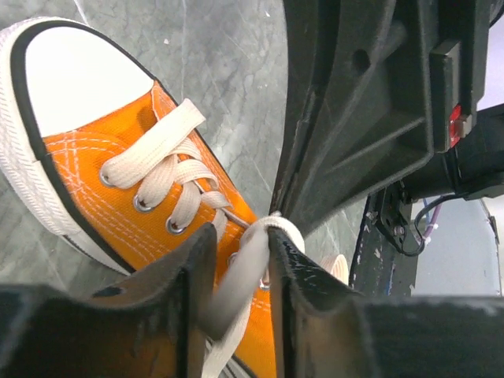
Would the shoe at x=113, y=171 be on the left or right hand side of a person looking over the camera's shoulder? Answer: Left.
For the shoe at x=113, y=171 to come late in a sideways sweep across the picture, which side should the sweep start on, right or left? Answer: Right.
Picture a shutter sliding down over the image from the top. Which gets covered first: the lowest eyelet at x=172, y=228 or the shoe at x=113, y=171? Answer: The shoe.
